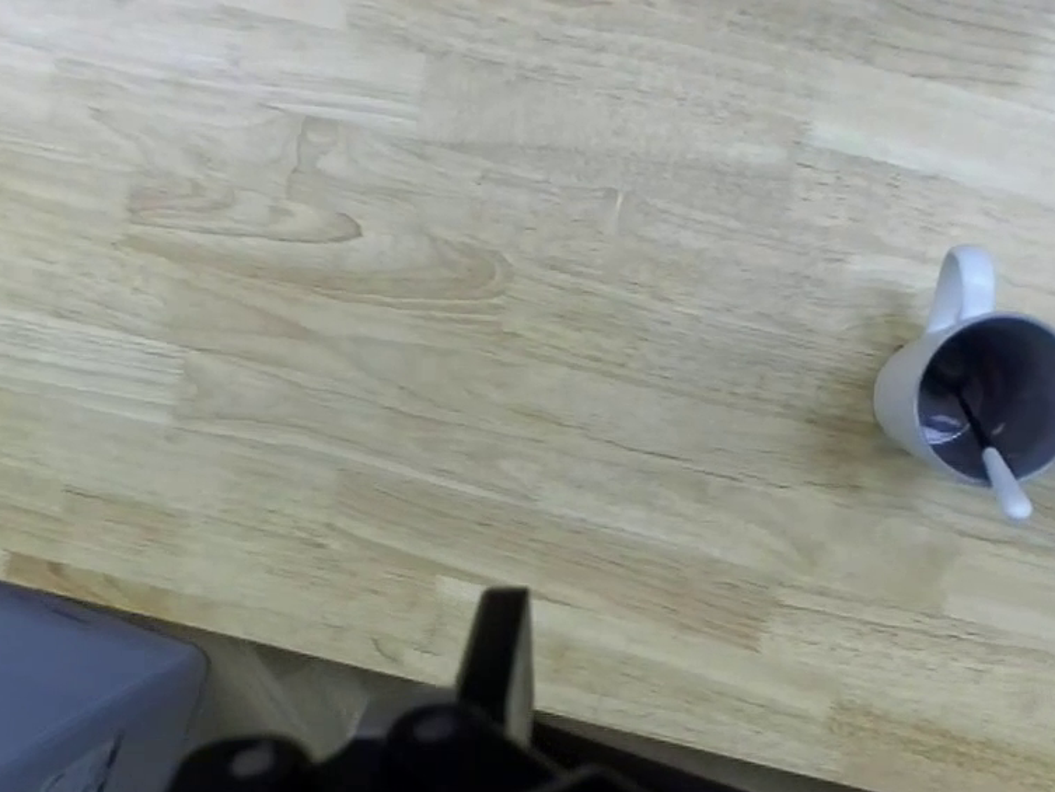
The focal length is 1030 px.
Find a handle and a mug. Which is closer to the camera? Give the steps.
Handle: at (967, 275), depth ≈ 51.3 cm
Mug: at (991, 369), depth ≈ 58.7 cm
Compare the depths: 51.3 < 58.7
Closer to the camera: handle
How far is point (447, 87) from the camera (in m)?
0.611
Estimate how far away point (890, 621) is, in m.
0.644
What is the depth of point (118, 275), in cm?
63.1
